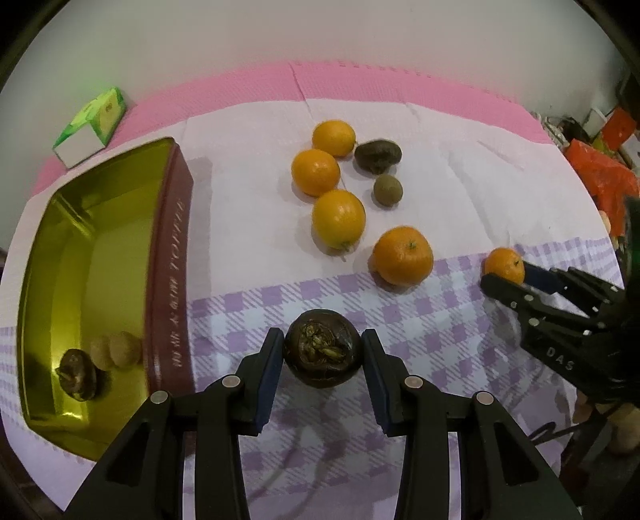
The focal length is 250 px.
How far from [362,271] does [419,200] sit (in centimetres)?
9.2

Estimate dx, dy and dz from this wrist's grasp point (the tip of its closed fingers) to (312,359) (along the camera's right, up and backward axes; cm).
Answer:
(-0.3, -0.5, 2.5)

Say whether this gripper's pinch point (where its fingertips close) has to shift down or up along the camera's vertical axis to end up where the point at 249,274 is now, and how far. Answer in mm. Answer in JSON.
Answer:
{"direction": "up", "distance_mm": 32}

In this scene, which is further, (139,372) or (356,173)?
(356,173)

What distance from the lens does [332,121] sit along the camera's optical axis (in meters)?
0.194

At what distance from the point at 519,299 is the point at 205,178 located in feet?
0.894

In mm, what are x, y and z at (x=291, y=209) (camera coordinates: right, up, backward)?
(-23, 47, -187)

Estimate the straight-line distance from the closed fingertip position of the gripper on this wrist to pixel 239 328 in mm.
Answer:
54

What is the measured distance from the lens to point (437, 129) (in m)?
0.258

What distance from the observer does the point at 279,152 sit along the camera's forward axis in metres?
0.214

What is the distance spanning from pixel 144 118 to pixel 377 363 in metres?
0.431

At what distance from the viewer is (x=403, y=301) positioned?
162 millimetres

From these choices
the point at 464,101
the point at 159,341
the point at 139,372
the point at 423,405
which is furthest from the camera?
the point at 464,101

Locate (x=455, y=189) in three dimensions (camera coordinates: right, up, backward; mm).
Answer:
(137, 82, -213)

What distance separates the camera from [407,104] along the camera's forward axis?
0.916ft

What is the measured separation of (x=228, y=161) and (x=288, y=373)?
0.191 m

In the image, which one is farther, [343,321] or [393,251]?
[393,251]

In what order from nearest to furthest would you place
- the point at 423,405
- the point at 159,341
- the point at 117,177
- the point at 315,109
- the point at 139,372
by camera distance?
the point at 423,405
the point at 159,341
the point at 139,372
the point at 117,177
the point at 315,109

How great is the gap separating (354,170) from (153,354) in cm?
20.8

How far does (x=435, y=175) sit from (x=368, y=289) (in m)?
0.149

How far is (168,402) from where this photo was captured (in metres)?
0.061

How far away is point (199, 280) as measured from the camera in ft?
0.520

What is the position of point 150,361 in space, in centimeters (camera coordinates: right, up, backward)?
(-8.2, -4.4, -9.1)

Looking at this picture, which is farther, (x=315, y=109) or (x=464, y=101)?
(x=464, y=101)

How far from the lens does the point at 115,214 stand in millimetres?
175

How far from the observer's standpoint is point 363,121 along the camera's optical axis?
0.809 feet

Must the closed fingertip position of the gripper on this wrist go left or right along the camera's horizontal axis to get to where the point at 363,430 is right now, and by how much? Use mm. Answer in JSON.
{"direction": "right", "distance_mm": 27}
